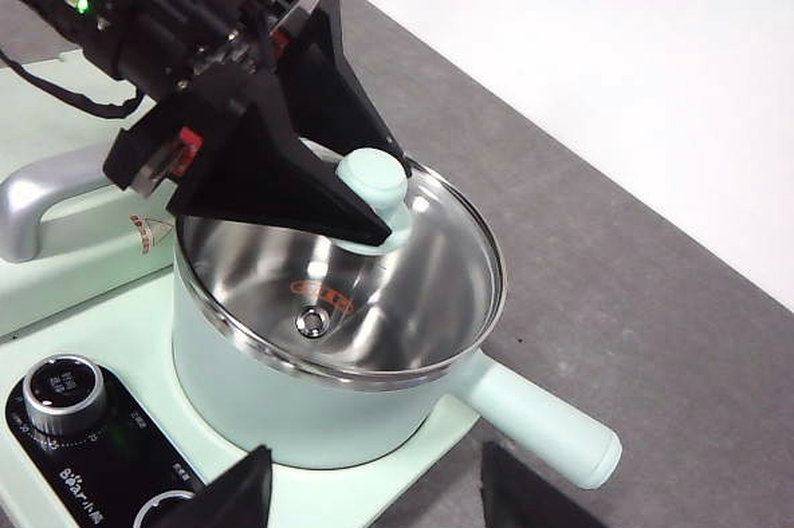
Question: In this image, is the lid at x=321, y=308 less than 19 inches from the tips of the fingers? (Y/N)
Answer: Y.

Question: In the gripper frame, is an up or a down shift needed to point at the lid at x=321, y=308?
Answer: Down.

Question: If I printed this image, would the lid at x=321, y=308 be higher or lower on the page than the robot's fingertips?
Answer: Higher.

